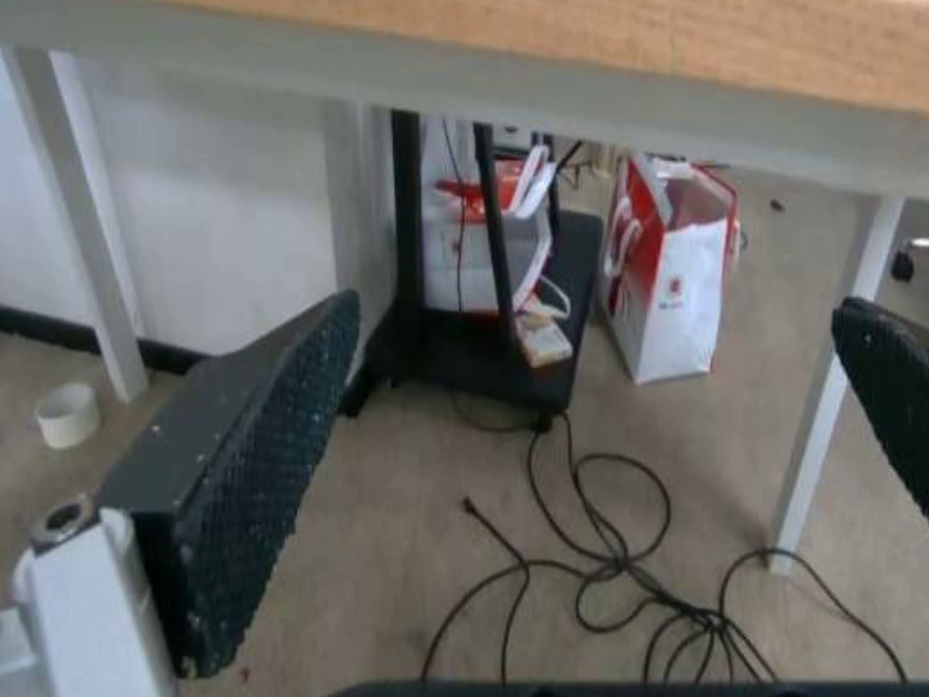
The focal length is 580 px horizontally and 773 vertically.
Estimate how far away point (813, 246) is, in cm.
189.1
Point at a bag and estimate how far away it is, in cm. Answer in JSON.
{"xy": [673, 230], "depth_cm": 116.4}
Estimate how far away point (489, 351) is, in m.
1.211
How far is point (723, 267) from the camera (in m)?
1.277
